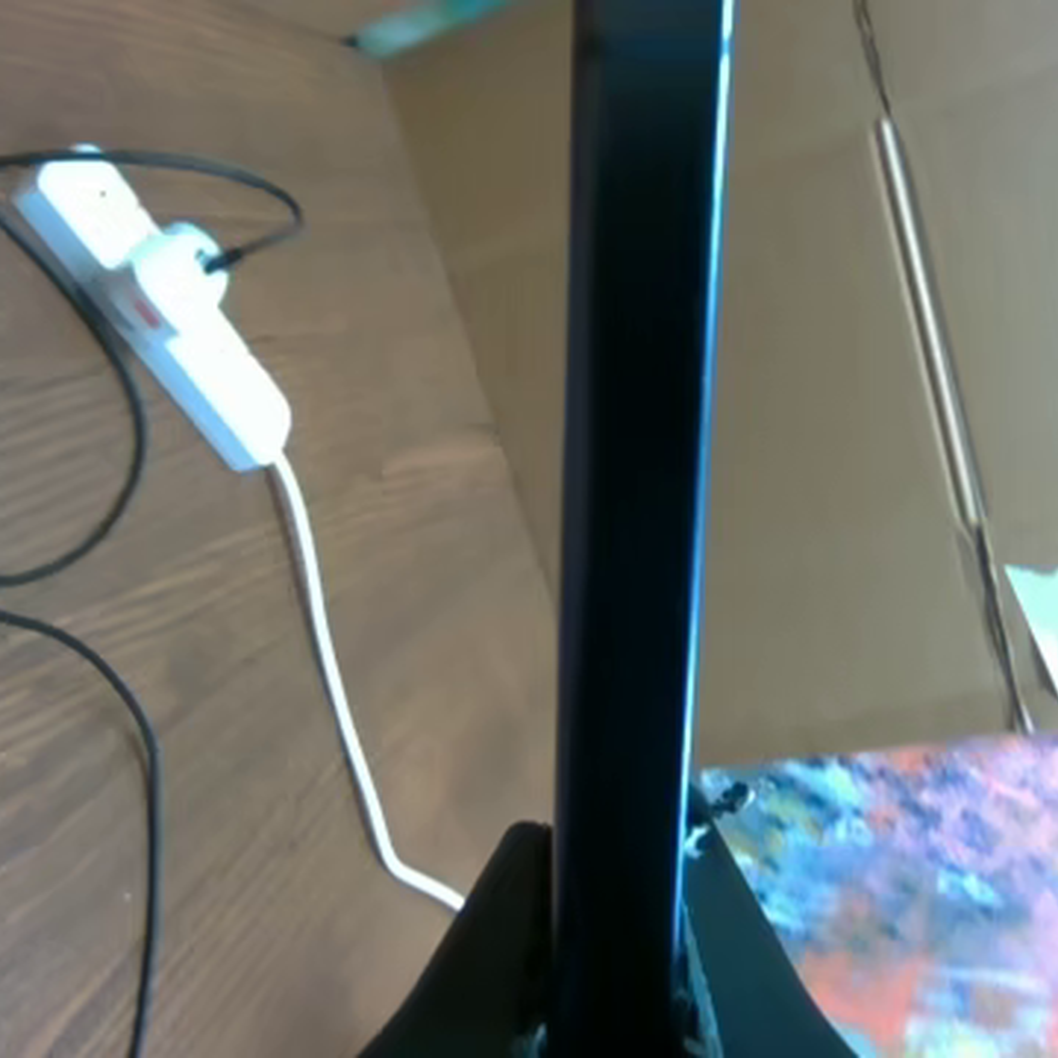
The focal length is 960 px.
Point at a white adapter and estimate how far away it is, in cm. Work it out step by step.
Location: (136, 265)
Opposite edges: (59, 163), (286, 430)
Span in pixels = √((286 − 59)² + (430 − 163)²) = 350 px
Real span ≈ 19.8 cm
Distance = focal length × real span ÷ span in pixels = 960 × 19.8 ÷ 350 = 54.3 cm
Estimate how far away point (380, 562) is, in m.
0.749
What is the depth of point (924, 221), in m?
0.853
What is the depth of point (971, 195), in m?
0.837
